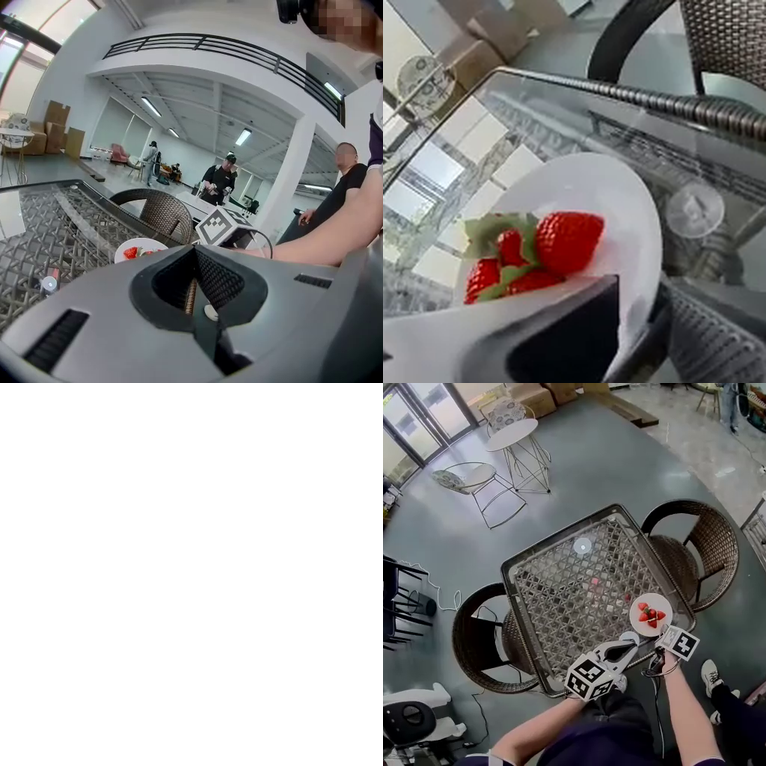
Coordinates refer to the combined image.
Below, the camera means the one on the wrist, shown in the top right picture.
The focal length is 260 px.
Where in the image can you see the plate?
(627, 226)

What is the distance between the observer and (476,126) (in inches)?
16.25

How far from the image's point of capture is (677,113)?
16.6 cm

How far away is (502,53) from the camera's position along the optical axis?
116.83 inches

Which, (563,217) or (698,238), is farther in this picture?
(563,217)

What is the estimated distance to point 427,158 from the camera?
465 millimetres

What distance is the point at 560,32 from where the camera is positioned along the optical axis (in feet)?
9.962

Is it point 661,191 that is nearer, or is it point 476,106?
point 661,191

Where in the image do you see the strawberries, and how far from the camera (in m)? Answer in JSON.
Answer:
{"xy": [544, 252], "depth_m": 0.164}

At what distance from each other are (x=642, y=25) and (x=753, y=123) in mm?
476

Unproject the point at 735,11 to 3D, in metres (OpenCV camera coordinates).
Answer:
(0.256, -0.298, 0.320)

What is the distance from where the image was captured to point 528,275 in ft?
0.541

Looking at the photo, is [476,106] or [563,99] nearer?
[563,99]

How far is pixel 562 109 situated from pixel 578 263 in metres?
0.171

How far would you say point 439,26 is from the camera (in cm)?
306.0

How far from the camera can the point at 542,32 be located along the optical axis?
11.306 feet

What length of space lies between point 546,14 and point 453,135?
3784 mm

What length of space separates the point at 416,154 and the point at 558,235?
0.457m

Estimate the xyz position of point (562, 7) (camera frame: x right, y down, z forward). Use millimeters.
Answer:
(-310, -2680, 3434)
